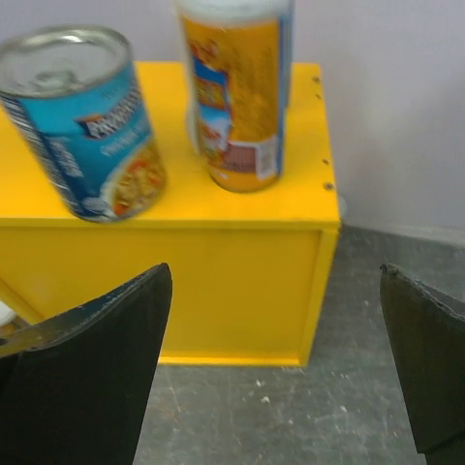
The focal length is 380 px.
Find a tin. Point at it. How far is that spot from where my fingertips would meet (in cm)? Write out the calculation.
Where the fingertips would meet: at (274, 276), depth: about 14.9 cm
Tin: at (64, 82), depth: about 21.6 cm
Ahead = object depth - fingertip depth = 21.6 - 14.9 = 6.7 cm
Right of the fingertips: about -12.2 cm
Down from the fingertips: about -10.4 cm
Distance = sqrt(ahead^2 + right^2 + down^2) = sqrt(6.7^2 + (-12.2)^2 + (-10.4)^2) = 17.4 cm
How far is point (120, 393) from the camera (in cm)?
10.2
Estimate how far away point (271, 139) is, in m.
0.280
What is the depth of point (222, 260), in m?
0.352
